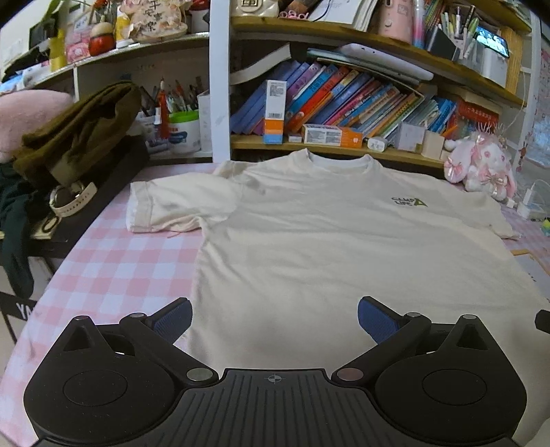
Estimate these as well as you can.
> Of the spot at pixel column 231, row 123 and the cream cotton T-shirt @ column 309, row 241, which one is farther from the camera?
The spot at pixel column 231, row 123, by depth.
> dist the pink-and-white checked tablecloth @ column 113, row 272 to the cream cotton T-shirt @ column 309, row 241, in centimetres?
It's about 24.9 centimetres.
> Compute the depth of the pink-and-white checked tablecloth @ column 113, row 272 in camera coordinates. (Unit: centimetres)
The camera is 26.1 centimetres from the pink-and-white checked tablecloth @ column 113, row 272.
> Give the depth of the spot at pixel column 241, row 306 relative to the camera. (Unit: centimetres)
It's 23.8 centimetres away.
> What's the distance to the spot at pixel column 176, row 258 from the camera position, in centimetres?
The spot at pixel column 176, row 258 sits about 29.0 centimetres away.
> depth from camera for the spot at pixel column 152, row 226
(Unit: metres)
That's 0.332 metres.
